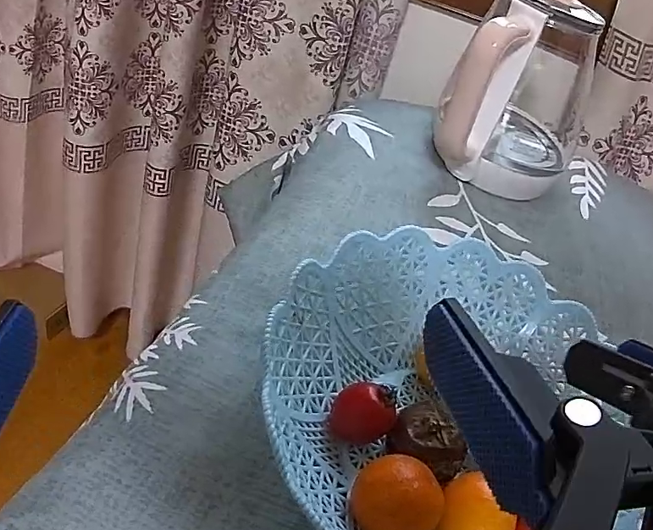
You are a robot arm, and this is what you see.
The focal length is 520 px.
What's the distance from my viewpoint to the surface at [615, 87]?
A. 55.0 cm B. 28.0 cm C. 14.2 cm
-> A
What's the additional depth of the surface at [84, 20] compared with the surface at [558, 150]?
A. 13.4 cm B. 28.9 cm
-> A
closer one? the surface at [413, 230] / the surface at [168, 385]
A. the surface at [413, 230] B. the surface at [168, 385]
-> B
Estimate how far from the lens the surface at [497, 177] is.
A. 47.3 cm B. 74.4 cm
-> A
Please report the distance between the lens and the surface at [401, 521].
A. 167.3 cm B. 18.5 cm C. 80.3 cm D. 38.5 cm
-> B
